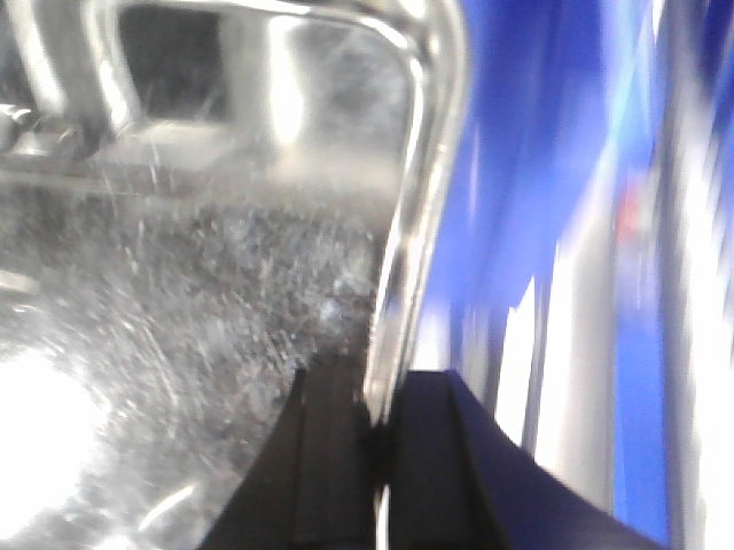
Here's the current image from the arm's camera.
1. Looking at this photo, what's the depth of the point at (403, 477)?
8.1 cm
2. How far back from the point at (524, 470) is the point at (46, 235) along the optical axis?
11.4 cm
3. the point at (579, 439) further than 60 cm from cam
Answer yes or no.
No
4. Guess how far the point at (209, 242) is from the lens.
18.9 cm
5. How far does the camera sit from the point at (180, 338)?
18.6 cm
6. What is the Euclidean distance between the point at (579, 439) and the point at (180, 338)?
20.8 cm
